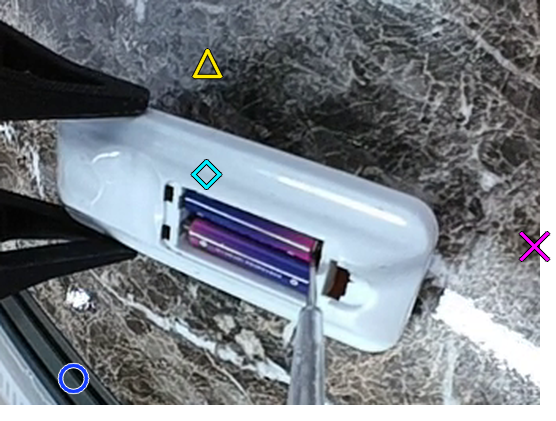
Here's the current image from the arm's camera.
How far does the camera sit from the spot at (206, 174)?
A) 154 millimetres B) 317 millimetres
A) 154 millimetres
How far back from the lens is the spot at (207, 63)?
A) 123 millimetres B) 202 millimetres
B) 202 millimetres
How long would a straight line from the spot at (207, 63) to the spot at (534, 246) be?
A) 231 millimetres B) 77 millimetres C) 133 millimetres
C) 133 millimetres
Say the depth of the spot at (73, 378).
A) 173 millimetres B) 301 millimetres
B) 301 millimetres
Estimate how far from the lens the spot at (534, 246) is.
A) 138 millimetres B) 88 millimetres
A) 138 millimetres
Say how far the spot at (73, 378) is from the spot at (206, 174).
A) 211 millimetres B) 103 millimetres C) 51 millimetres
A) 211 millimetres
